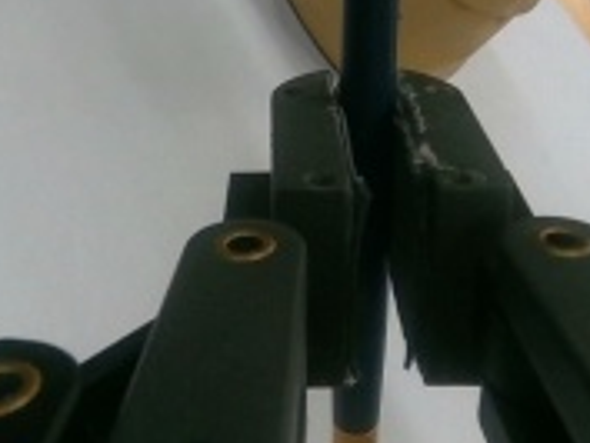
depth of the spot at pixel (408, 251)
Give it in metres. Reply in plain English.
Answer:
Maybe 0.089 m.
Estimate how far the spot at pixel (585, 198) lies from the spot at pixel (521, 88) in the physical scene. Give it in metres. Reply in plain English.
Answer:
The distance is about 0.062 m.
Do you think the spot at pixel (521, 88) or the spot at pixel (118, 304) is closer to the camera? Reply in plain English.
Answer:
The spot at pixel (118, 304) is nearer the lens.
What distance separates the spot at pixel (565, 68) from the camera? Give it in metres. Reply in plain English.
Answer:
0.383 m or so.
